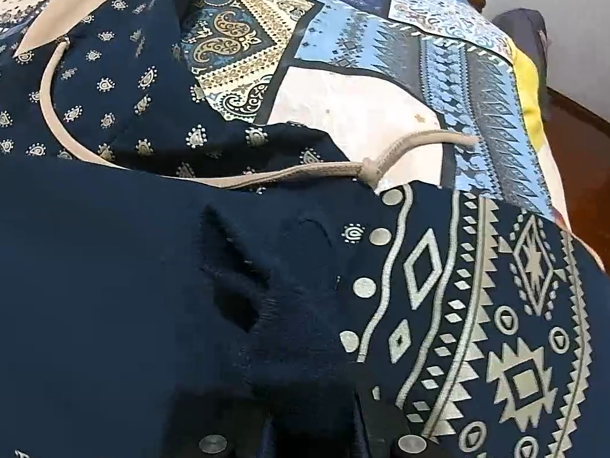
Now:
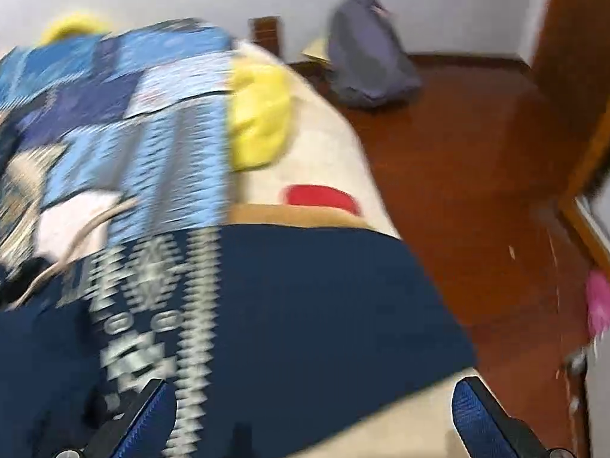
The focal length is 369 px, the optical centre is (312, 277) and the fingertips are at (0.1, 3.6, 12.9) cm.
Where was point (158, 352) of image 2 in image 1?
[547, 378]
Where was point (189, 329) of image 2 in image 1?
[572, 358]
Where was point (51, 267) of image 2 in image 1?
[348, 164]
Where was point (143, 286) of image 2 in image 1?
[531, 278]
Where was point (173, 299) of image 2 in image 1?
[556, 312]
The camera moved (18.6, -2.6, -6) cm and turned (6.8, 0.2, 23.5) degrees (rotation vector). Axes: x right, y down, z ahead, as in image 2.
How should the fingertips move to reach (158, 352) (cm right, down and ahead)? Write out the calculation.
In image 1: (547, 378)
Lens distortion: too large to triangulate
Depth by eye ≈ 17.9 cm
Right of the camera ≈ -8.1 cm
Down from the camera ≈ 3.9 cm
Offset = (right, down, depth) − fingertips = (-8.1, 3.9, 17.9) − (0.1, 3.6, 12.9) = (-8.2, 0.3, 5.0) cm
Is that point where the fingertips would close? no
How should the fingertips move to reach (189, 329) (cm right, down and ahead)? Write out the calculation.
In image 1: (572, 358)
Lens distortion: too large to triangulate
Depth by eye ≈ 18.7 cm
Right of the camera ≈ -6.6 cm
Down from the camera ≈ 2.8 cm
Offset = (right, down, depth) − fingertips = (-6.6, 2.8, 18.7) − (0.1, 3.6, 12.9) = (-6.7, -0.8, 5.8) cm
Is that point where the fingertips would close? no
